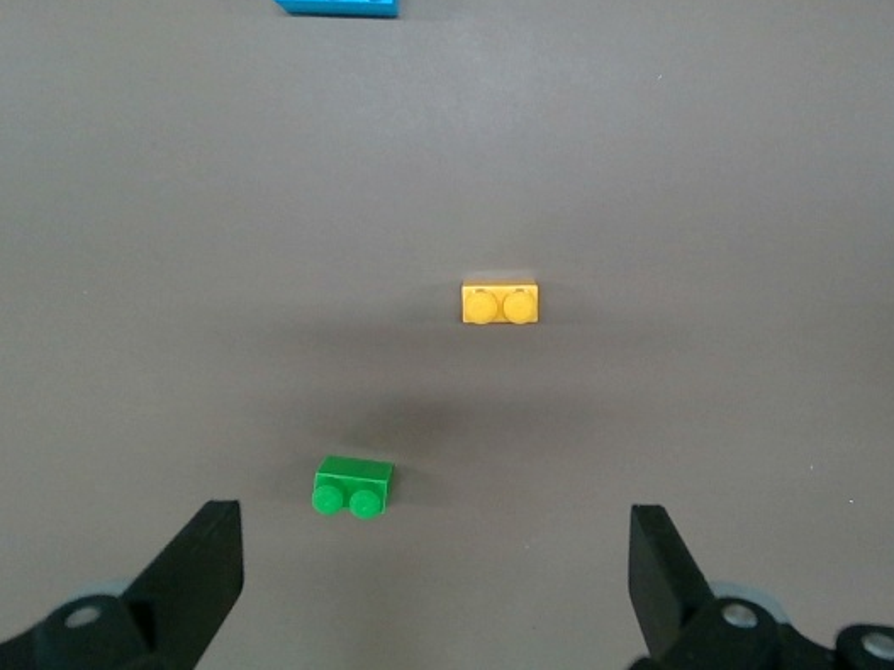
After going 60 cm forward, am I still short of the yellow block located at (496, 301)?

Nope.

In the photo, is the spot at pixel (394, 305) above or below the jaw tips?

Above.

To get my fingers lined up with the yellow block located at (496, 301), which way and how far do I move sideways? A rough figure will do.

Right 0.02 m.

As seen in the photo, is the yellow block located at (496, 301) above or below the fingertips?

Above.

